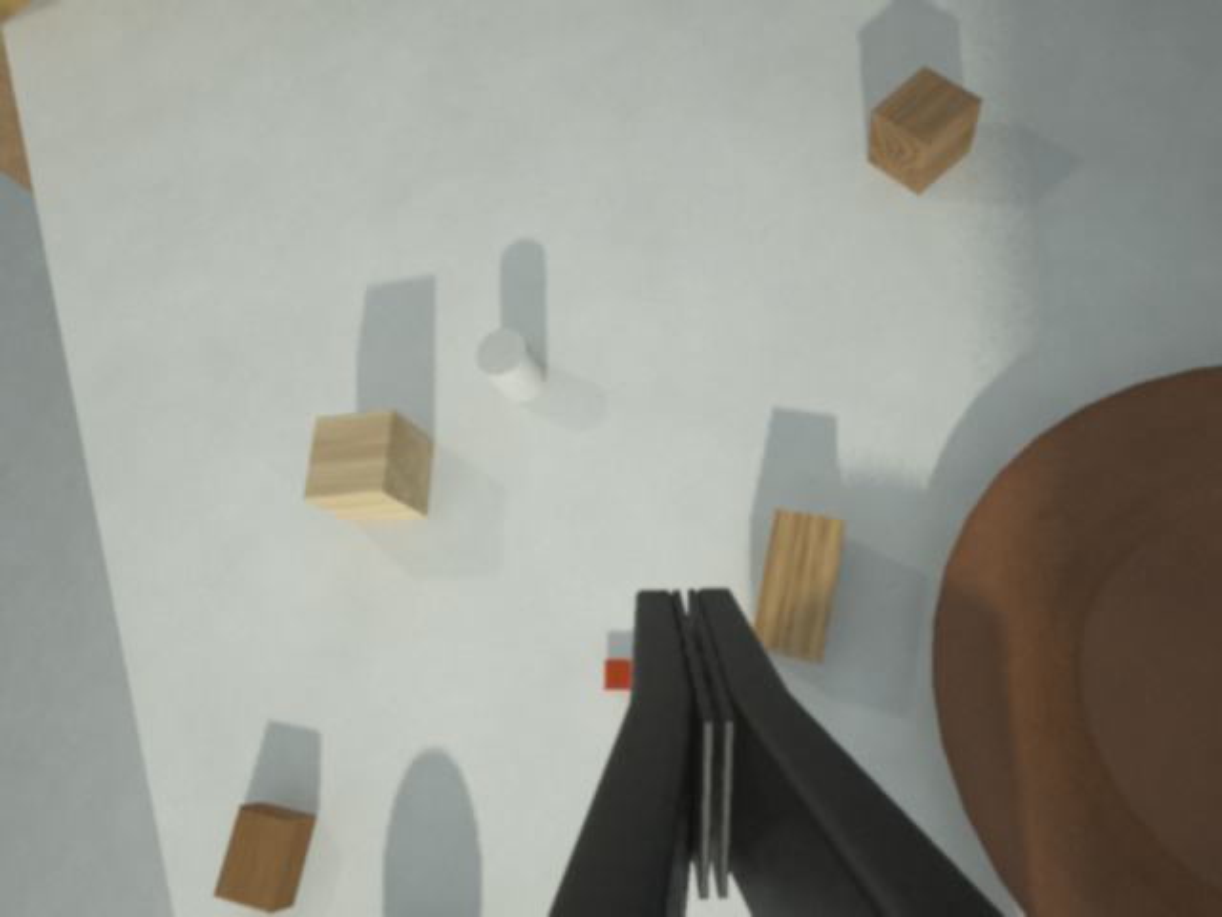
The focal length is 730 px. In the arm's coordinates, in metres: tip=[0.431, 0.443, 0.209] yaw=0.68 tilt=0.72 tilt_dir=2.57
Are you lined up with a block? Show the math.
Block: at (799, 585)
Spot straight below the gripper: (771, 713)
Offset right in the image ≈ 0.016 m
Offset up in the image ≈ 0.044 m
Image right, in the arm's axes = (cos(yaw), sin(yaw)) = (cos(0.68), sin(0.68)) = (0.778, 0.629)
Image up, in the arm's axes = (-sin(yaw), cos(yaw)) = (-0.629, 0.778)
Move = offset right · image right + offset up · image up = 0.016 · (0.778, 0.629) + 0.044 · (-0.629, 0.778) = (-0.015, 0.044) m
Target = tip + move = (0.431, 0.443) + (-0.015, 0.044) = (0.416, 0.487) m
Distance to move = √((-0.015)² + 0.044²) = 0.046 m
Lined up (within 0.02 m)? 0.046 ≥ 0.02, so no
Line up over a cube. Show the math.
Cube: at (369, 467)
Spot straight below the gripper: (771, 713)
Offset right in the image ≈ -0.162 m
Offset up in the image ≈ 0.109 m
Image right, in the arm's axes = (cos(yaw), sin(yaw)) = (cos(0.68), sin(0.68)) = (0.778, 0.629)
Image up, in the arm's axes = (-sin(yaw), cos(yaw)) = (-0.629, 0.778)
Move = offset right · image right + offset up · image up = -0.162 · (0.778, 0.629) + 0.109 · (-0.629, 0.778) = (-0.195, -0.017) m
Target = tip + move = (0.431, 0.443) + (-0.195, -0.017) = (0.236, 0.426) m
Distance to move = √((-0.195)² + (-0.017)²) = 0.196 m
Lined up before moving (within 0.02 m)? 0.196 ≥ 0.02, so no
